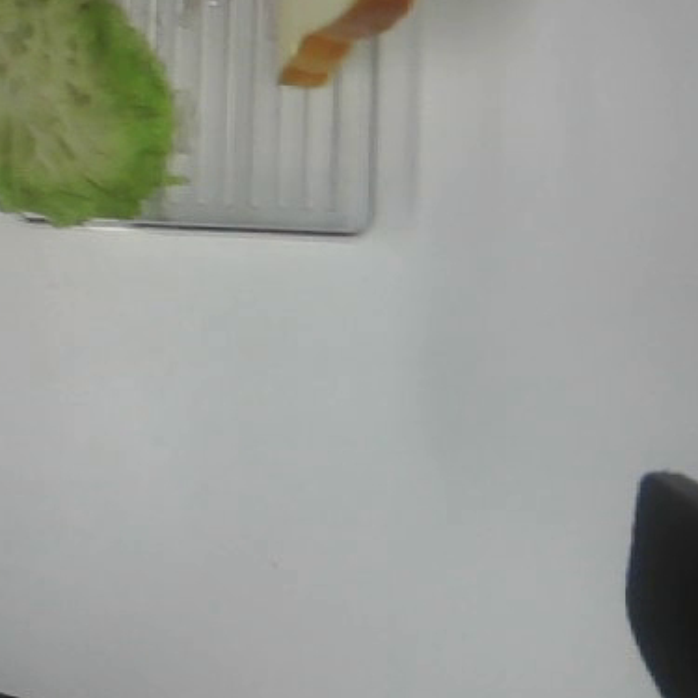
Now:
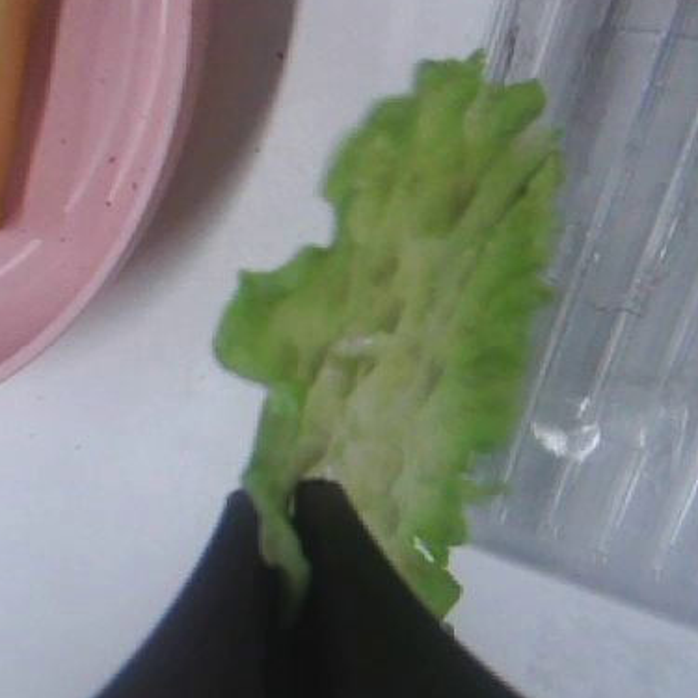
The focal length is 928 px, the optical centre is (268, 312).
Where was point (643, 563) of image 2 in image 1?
[195, 199]
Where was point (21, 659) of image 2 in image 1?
out of view
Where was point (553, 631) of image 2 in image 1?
[164, 255]
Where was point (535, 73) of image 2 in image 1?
out of view
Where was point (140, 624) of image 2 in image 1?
out of view
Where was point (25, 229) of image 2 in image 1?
out of view
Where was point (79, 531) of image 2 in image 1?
out of view
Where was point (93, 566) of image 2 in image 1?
out of view
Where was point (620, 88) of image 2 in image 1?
out of view
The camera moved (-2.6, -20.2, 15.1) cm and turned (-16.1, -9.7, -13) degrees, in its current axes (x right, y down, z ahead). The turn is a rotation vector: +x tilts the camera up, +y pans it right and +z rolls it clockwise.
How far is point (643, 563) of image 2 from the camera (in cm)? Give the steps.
Same point in image 1: (195, 199)
Lens distortion: small
Corrected for the turn = (195, 199) rotated by (16.1, 9.7, 13) degrees = (414, -78)
Shift in y = -78 − 563 = -641 px
Pixels from centre = -78 − 312 = -390 px
Depth = (focal length × move down − pixels from centre × move ahead) ÷ shift = (928 × (-20.2) − (-390) × 15.1) ÷ (-641) = (-18745.6 − (-5889)) ÷ (-641) = -12856.6 ÷ (-641) = 20.1 cm
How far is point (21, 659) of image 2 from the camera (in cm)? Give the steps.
Same point in image 1: out of view, so can't triangulate
Depth by eye ≈ 25.6 cm
